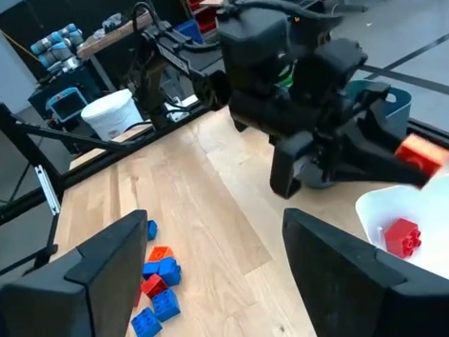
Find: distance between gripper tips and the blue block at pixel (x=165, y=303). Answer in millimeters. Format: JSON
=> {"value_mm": 368}
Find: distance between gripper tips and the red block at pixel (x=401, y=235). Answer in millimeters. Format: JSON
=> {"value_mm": 332}
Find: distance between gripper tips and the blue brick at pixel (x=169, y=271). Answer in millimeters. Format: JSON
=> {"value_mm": 381}
